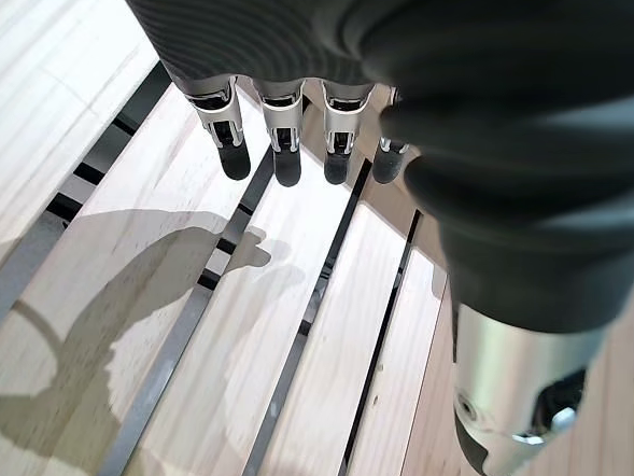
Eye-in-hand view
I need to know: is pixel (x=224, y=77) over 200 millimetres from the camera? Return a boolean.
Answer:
false
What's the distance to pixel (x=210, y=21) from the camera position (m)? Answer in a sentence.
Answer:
Pixel (x=210, y=21) has a depth from the camera of 0.071 metres.
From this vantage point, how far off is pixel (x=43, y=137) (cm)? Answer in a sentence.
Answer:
The estimated depth of pixel (x=43, y=137) from the camera is 17.1 centimetres.
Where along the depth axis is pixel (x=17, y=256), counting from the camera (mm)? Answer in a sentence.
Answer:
The camera sees pixel (x=17, y=256) at a depth of 161 millimetres.
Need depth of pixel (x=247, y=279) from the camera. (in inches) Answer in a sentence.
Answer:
Pixel (x=247, y=279) lies at roughly 8.9 inches from the camera.
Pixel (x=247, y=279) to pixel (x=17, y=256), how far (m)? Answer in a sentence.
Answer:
From pixel (x=247, y=279) to pixel (x=17, y=256) it is 0.118 metres.
